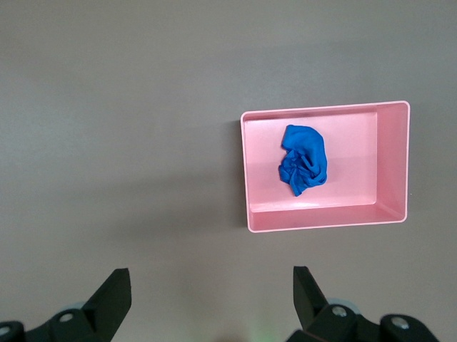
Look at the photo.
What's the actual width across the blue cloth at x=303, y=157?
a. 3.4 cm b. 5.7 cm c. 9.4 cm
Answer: c
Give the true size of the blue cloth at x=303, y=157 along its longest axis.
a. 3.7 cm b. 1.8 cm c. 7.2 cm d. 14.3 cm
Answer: d
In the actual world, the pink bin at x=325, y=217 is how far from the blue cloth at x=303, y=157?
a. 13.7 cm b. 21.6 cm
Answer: a
